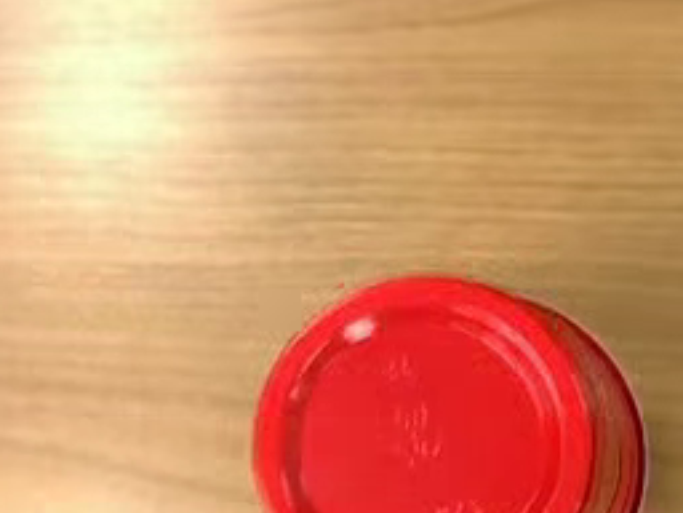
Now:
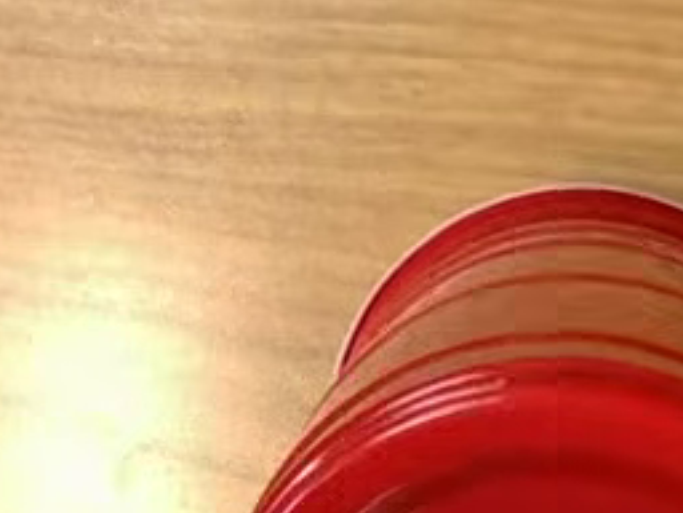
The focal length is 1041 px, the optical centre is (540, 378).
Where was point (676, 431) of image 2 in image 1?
[473, 297]
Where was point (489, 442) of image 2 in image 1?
[392, 309]
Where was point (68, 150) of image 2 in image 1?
[137, 294]
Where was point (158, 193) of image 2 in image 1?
[196, 316]
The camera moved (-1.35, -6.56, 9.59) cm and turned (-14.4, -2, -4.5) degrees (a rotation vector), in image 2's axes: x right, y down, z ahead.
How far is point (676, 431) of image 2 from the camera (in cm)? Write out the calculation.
In image 1: (473, 297)
Lens distortion: small
With the camera's turn undone = (473, 297) rotated by (14.4, 2, 4.5) degrees = (525, 19)
Disparity in y = 19 − 431 = -412 px
Pixels from centre = 19 − 378 = -359 px
Depth = (focal length × move down − pixels from centre × move ahead) / disparity = (1041 × (-6.56) − (-359) × 9.59) / (-412) = (-6828.96 − (-3442.81)) / (-412) = -3386.15 / (-412) = 8.2 cm
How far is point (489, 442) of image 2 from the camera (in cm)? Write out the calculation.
In image 1: (392, 309)
Lens distortion: small
With the camera's turn undone = (392, 309) rotated by (14.4, 2, 4.5) degrees = (439, 26)
Disparity in y = 26 − 442 = -416 px
Pixels from centre = 26 − 378 = -352 px
Depth = (focal length × move down − pixels from centre × move ahead) / disparity = (1041 × (-6.56) − (-352) × 9.59) / (-416) = (-6828.96 − (-3375.68)) / (-416) = -3453.28 / (-416) = 8.3 cm
